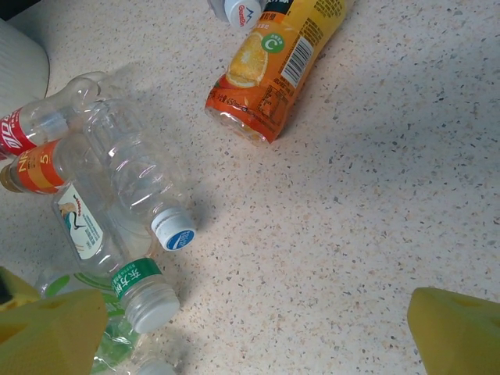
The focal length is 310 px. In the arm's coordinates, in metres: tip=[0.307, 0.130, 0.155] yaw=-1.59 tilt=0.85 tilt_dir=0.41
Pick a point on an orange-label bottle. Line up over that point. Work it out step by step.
Orange-label bottle: at (252, 98)
Where the gripper would land: (342, 291)
Offset right in the picture ≈ -0.041 m
Offset up in the picture ≈ 0.133 m
Picture right, in the arm's axes = (cos(yaw), sin(yaw)) = (cos(-1.59), sin(-1.59)) = (-0.019, -1.000)
Picture up, in the arm's axes = (-sin(yaw), cos(yaw)) = (1.000, -0.019)
Move = offset right × picture right + offset up × picture up = -0.041 × (-0.019, -1.000) + 0.133 × (1.000, -0.019) = (0.134, 0.038) m
New position = tip + move = (0.307, 0.130) + (0.134, 0.038) = (0.441, 0.168) m
Length of the move = √(0.134² + 0.038²) = 0.139 m
Lined up already (within 0.02 m)? 0.139 ≥ 0.02, so no
